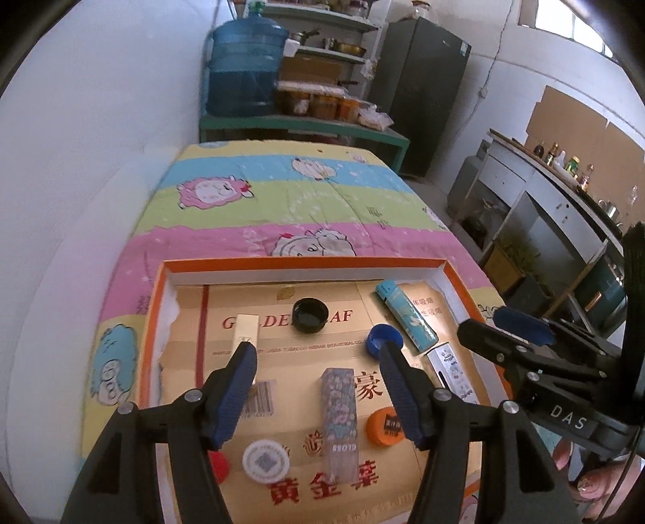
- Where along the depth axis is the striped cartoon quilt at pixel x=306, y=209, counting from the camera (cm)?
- Estimated at 33.4 centimeters.
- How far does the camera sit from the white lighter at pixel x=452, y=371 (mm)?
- 184 millimeters.
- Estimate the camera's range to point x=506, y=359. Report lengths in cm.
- The camera is 10.2 centimeters from point x=506, y=359.
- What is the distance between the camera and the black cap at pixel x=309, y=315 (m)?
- About 0.209 meters from the camera.
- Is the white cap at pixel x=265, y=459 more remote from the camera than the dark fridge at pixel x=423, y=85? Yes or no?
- no
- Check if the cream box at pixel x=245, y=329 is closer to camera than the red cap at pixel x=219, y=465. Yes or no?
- no
